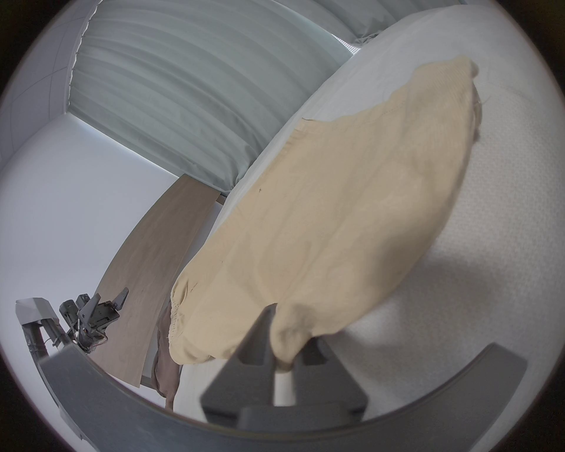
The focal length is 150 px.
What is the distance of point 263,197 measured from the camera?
26.1 cm

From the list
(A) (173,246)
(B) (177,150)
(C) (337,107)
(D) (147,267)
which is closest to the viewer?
(C) (337,107)

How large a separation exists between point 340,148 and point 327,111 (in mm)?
157

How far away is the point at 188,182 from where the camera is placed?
117.2 centimetres

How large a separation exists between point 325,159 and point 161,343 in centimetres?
58.2

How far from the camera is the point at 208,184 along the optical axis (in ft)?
4.11

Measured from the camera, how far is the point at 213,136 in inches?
38.52

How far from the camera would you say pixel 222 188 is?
51.01 inches

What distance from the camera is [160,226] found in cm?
86.5

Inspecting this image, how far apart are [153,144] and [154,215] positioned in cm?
66.0

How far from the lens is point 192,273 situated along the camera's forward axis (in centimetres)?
29.1

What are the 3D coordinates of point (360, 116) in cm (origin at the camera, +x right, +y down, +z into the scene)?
(8.6, -11.9, 13.3)

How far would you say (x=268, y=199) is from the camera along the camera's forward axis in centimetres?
24.1

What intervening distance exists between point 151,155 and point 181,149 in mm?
314

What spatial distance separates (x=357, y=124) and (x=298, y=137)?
97mm

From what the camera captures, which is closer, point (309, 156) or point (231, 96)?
point (309, 156)

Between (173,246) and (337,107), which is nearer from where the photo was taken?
(337,107)

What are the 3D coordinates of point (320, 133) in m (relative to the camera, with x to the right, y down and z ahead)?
(0.060, -0.142, 0.207)

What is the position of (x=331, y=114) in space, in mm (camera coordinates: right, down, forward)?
(81, -184, 209)

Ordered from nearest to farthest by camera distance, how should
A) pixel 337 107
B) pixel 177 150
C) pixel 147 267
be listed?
pixel 337 107 < pixel 147 267 < pixel 177 150

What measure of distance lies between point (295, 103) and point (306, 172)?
0.95 m

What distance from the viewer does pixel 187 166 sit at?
114.2 centimetres

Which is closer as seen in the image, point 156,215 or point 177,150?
point 156,215
